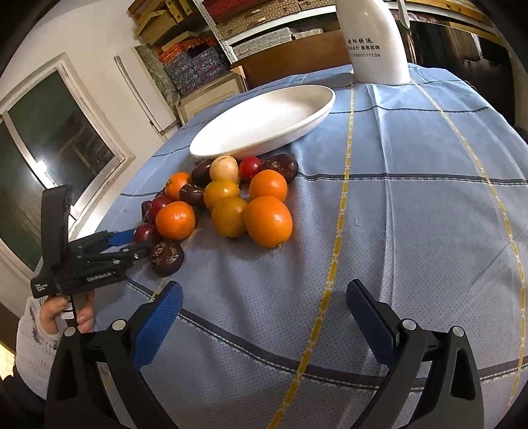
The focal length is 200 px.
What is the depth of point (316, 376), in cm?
8.7
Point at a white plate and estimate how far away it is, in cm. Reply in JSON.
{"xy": [268, 121], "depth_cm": 33.0}
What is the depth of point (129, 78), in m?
0.953
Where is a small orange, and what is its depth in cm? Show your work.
Pixel: (268, 182)
Edges: (249, 183), (287, 186)
Size in the image = √((287 − 249)² + (186 − 183)²) = 38 px
True size ≈ 3.3 cm
Distance from the camera = focal length × true size ÷ size in the image = 200 × 3.3 ÷ 38 = 17.4 cm
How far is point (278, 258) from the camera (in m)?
0.154
